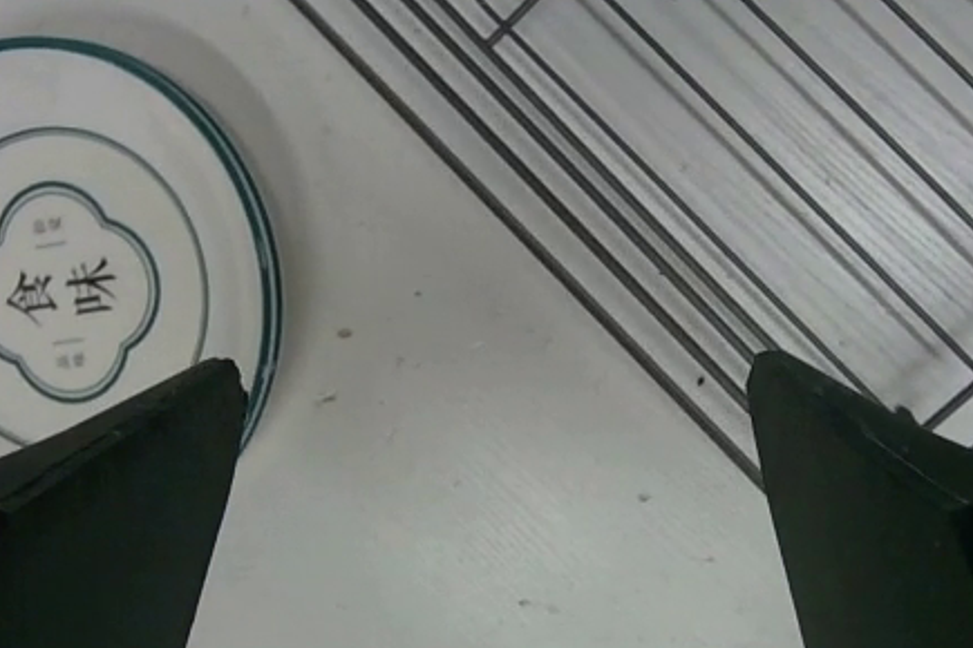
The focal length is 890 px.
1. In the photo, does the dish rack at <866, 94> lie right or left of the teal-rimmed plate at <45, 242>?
Right.
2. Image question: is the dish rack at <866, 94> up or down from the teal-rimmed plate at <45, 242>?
Up.
